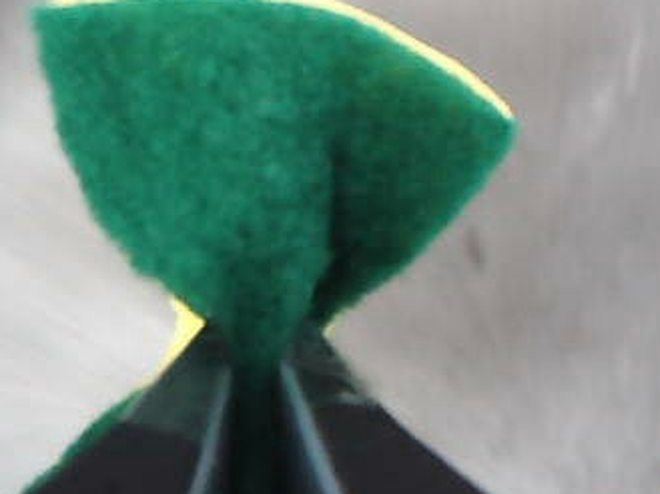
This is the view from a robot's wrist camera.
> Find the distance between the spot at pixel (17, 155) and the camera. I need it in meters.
0.211 m.
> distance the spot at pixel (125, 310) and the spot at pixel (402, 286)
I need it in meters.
0.066 m.
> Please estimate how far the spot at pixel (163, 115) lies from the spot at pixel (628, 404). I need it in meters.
0.139 m.
